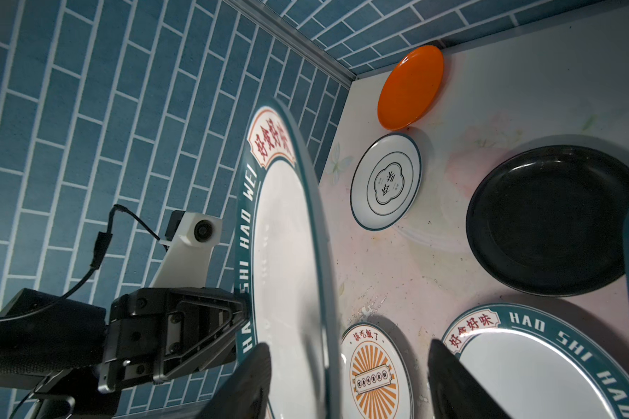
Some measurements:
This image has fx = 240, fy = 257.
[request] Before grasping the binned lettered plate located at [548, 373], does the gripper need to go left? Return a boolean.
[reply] false
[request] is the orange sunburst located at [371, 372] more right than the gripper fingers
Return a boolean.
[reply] true
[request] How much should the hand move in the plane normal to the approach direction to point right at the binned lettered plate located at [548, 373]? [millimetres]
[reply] right 202 millimetres; down 147 millimetres
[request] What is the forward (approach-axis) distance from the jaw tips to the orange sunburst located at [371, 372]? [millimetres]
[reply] roughly 187 millimetres
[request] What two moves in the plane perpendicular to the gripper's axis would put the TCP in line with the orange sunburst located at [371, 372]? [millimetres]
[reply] right 47 millimetres; down 312 millimetres
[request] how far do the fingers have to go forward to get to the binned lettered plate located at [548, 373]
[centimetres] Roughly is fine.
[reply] roughly 8 centimetres
